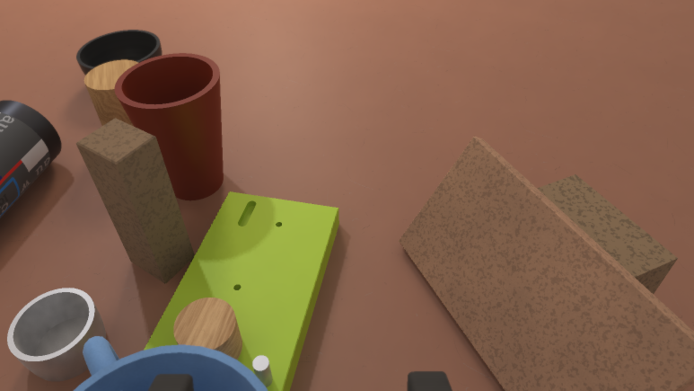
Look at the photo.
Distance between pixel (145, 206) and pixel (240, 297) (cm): 7.2 cm
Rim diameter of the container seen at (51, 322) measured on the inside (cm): 3.8 cm
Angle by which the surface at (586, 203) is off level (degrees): 0 degrees
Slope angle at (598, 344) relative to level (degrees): 58 degrees
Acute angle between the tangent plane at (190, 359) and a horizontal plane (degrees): 90 degrees
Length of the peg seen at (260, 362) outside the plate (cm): 1.7 cm
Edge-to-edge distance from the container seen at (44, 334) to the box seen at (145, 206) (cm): 3.7 cm
